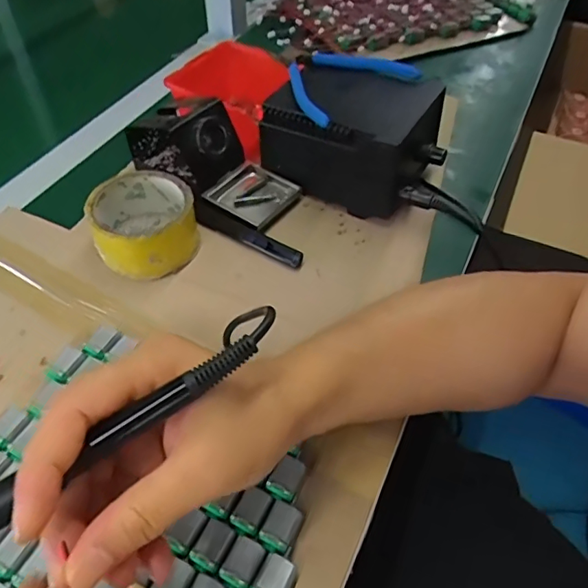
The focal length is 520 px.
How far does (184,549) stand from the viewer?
0.966 ft

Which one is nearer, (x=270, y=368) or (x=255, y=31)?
(x=270, y=368)

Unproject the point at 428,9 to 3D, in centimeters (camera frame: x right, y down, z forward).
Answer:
(18.6, -39.2, 72.0)

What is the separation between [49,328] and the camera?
0.407 m

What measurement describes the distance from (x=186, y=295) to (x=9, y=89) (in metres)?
0.834

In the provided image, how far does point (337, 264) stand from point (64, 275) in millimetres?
234

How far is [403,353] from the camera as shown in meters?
0.313

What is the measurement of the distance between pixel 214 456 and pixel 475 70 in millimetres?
649

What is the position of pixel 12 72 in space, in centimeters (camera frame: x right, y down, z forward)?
(-52.8, -41.6, 98.1)

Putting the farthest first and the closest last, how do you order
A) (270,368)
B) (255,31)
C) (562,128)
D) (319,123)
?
(562,128) → (255,31) → (319,123) → (270,368)

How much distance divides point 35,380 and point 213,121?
26.8 cm

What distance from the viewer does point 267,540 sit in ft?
0.982

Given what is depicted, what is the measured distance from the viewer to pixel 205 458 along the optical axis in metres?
0.225

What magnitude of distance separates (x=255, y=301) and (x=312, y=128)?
159 mm

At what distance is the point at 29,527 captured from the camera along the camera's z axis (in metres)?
0.183

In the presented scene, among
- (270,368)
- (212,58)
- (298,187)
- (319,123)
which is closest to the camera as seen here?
(270,368)

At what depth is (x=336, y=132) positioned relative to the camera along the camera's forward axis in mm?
441

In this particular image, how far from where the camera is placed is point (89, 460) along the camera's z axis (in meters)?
0.210

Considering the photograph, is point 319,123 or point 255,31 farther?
point 255,31

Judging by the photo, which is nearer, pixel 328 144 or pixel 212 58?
pixel 328 144

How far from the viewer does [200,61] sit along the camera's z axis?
558 mm

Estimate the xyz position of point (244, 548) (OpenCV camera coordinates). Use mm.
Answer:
(-28, 145, 298)

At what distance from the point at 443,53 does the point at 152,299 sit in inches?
20.75
